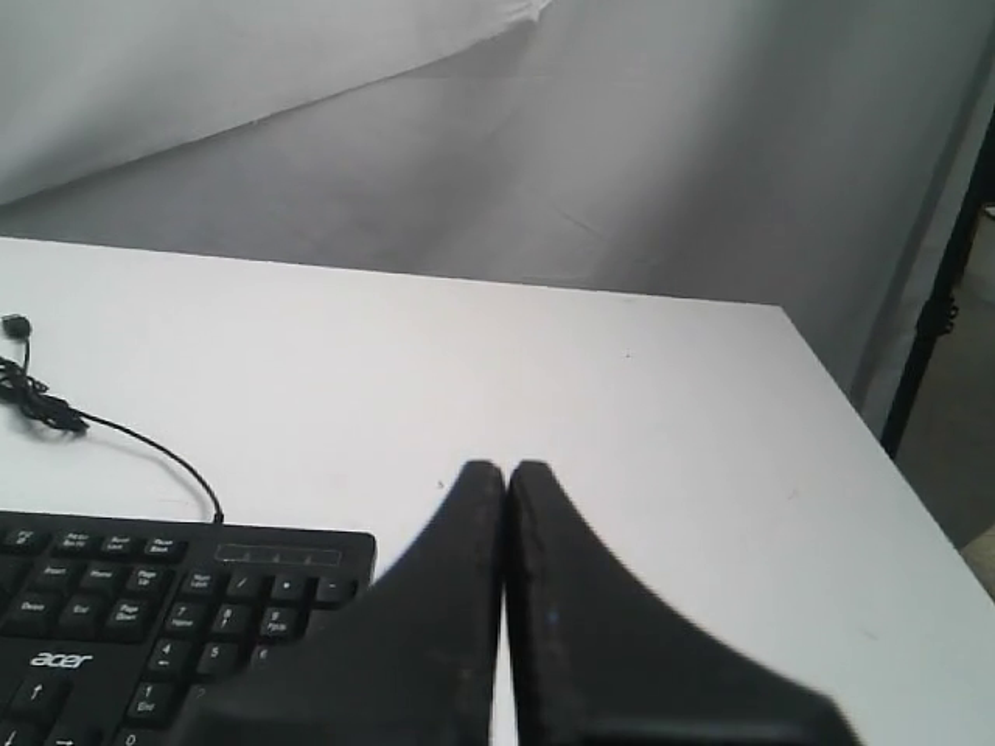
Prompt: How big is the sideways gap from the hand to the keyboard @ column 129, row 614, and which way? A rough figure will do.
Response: 16 cm left

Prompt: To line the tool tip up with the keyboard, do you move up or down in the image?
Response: down

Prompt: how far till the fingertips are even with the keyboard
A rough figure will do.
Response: approximately 18 cm

